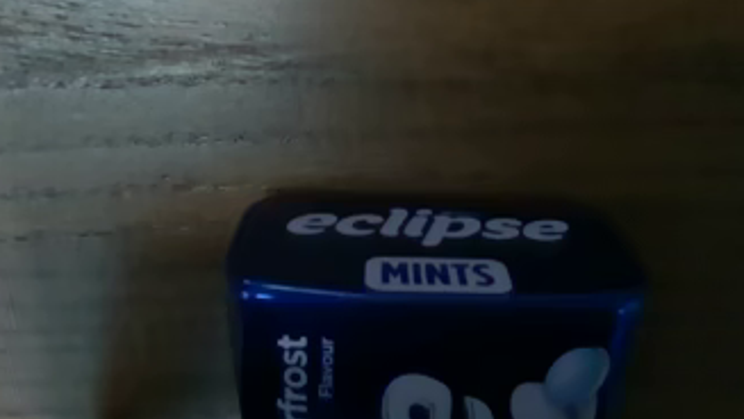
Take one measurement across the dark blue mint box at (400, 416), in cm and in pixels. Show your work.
True span: about 3.4 cm
Endpoints: (244, 416), (604, 416)
Apparent span = 604 - 244 = 360 px
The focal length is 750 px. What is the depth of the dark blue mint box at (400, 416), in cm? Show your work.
Distance from the camera = focal length * true span / apparent span = 750 * 3.4 / 360 = 7.1 cm
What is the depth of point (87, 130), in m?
0.082
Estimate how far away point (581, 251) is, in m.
0.072
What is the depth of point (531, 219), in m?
0.078
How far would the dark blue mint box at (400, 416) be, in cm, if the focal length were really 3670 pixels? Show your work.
Distance from the camera = focal length * true span / apparent span = 3670 * 3.4 / 360 = 34.7 cm
